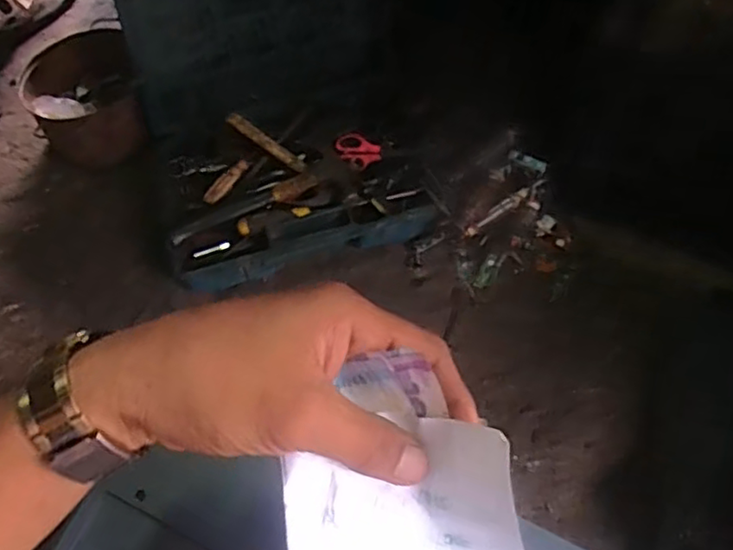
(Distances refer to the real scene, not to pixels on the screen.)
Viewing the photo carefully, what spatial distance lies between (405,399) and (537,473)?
2.041 ft

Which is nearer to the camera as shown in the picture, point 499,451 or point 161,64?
point 499,451

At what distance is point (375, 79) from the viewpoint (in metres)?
1.081

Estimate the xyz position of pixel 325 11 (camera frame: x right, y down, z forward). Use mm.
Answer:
(-67, -432, 1040)

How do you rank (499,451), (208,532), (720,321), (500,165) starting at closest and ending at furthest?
(499,451), (208,532), (720,321), (500,165)

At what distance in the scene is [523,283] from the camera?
3.172 feet

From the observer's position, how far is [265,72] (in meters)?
1.055

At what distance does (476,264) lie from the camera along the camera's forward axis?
3.193 ft

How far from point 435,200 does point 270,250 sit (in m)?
0.252

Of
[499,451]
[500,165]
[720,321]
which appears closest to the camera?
[499,451]

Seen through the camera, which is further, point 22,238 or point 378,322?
point 22,238

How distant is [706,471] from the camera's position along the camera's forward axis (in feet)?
2.551

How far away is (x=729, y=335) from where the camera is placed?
2.676 ft

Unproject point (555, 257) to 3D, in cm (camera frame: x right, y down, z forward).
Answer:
(27.3, -2.7, 96.7)

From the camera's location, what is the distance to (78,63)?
1.113 metres

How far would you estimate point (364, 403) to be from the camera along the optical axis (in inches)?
10.60

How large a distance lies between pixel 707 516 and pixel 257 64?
2.866 feet

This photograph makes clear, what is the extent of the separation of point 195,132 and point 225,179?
0.368 feet

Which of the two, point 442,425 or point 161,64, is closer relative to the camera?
point 442,425

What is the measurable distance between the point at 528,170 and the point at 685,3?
28.1 cm

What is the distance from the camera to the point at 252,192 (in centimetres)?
99.6

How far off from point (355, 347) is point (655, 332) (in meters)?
0.737

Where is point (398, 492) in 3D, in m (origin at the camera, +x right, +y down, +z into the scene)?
(0.013, 0.088, 0.269)
